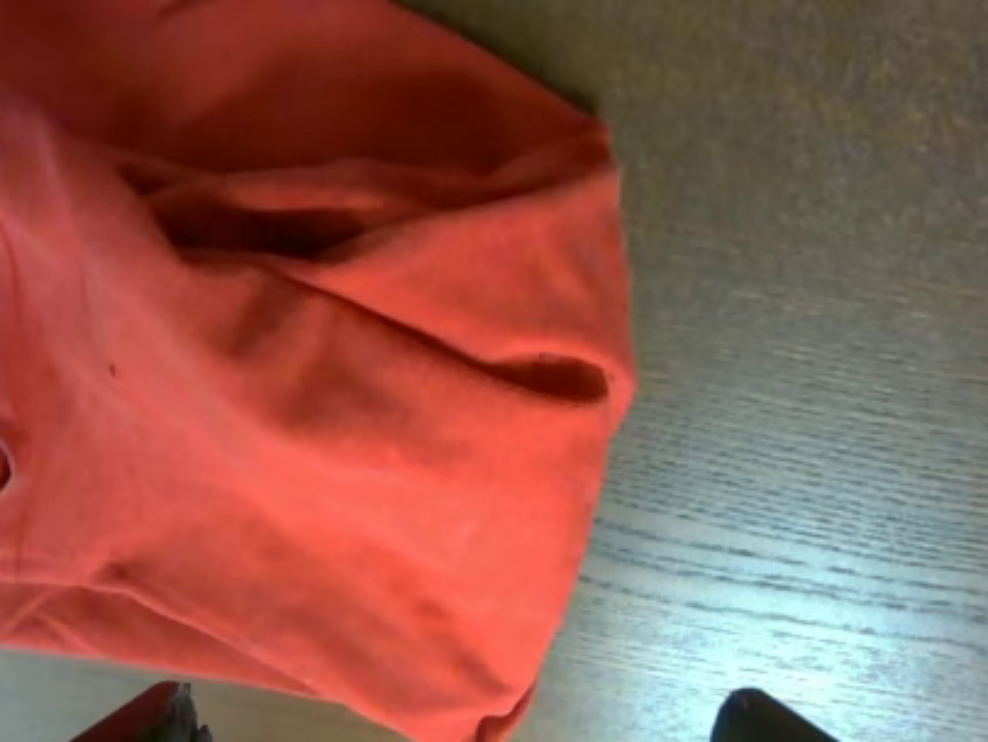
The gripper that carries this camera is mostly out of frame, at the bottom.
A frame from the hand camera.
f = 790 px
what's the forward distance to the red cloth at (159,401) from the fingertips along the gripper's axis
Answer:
9.8cm.
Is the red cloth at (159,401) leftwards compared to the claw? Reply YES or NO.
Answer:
YES.
